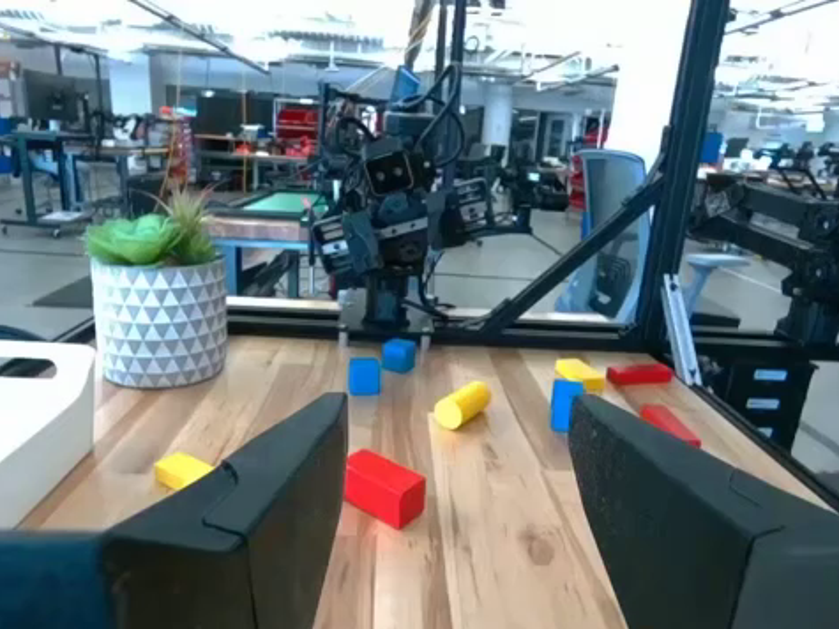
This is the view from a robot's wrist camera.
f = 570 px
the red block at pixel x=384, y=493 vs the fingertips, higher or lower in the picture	Lower.
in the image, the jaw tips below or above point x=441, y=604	Above.
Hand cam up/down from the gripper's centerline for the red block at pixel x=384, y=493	Down.
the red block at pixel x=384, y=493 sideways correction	Left 3.4 cm.
